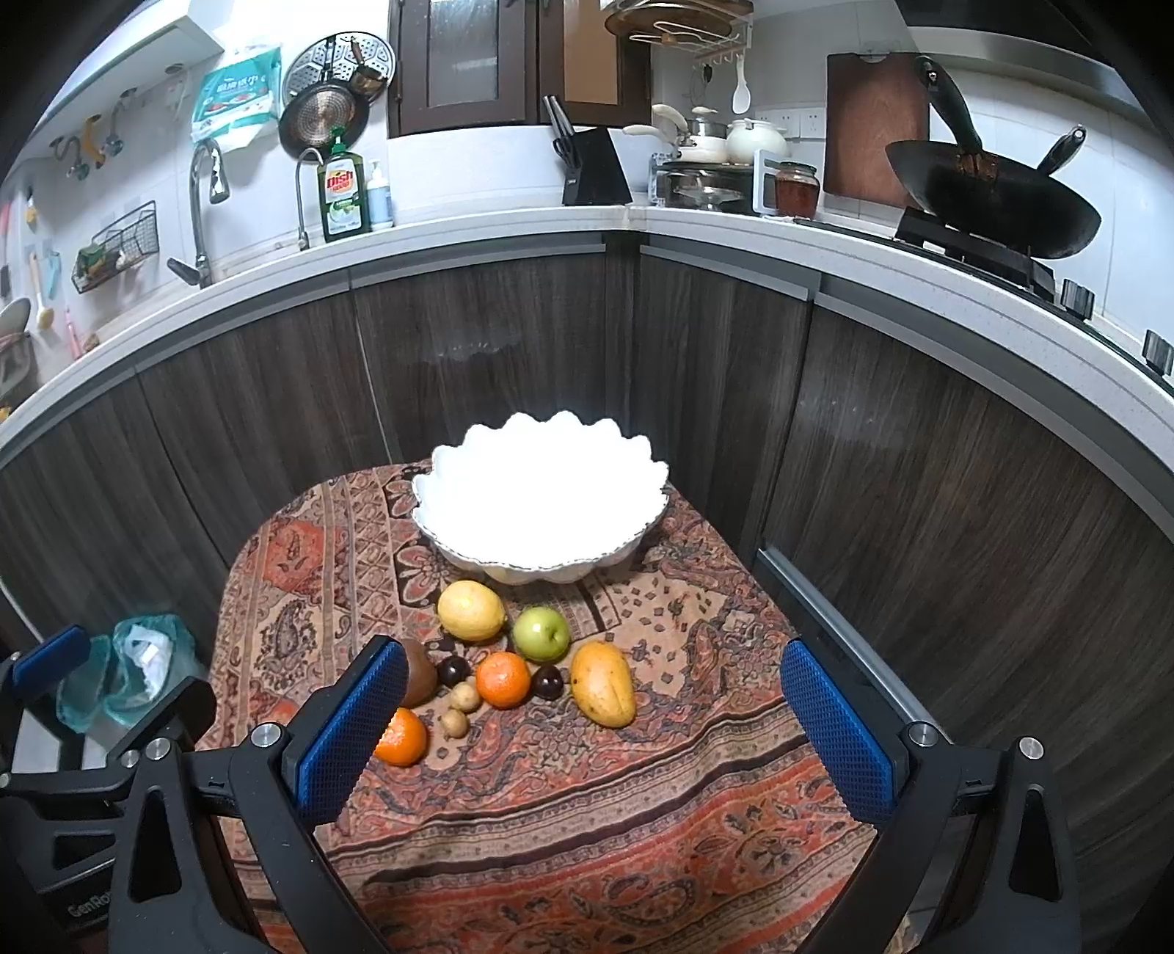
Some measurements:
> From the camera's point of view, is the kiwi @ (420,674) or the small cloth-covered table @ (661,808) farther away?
The kiwi
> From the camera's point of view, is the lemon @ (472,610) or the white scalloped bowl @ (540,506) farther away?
The white scalloped bowl
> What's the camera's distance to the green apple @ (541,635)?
36.9 cm
